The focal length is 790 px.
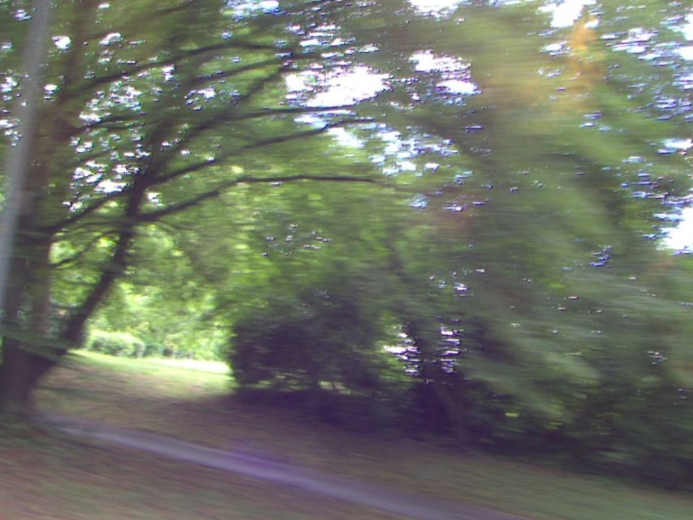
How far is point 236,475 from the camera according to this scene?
30.8ft

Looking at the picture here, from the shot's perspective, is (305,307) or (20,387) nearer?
(20,387)

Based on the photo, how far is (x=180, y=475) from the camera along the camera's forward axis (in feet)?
26.7

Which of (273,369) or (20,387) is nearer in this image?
(20,387)

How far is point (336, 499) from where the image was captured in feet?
28.6

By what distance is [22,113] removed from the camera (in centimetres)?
673

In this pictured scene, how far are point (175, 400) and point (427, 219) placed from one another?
8.30m

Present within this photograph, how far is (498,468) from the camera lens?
1328cm

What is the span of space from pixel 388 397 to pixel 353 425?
1834 millimetres

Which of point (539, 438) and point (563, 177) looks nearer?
point (563, 177)

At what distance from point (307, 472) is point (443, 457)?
360cm

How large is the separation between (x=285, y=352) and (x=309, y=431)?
2.40 meters

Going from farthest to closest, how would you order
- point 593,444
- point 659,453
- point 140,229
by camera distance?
point 593,444 → point 659,453 → point 140,229

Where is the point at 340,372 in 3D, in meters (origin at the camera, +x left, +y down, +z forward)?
(0.11, 2.26, 16.33)

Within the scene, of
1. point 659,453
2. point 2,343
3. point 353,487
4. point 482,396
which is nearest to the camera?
point 2,343

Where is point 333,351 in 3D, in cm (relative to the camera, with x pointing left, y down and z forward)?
(26, 181, 1614)

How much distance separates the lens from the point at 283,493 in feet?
27.0

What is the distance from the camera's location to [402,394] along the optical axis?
16.8 meters

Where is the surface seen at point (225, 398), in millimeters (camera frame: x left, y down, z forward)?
(2811, 3100, 18045)

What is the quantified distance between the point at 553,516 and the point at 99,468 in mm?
5948

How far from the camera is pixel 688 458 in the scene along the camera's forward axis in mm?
12282

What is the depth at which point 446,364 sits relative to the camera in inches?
659

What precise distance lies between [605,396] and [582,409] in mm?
845
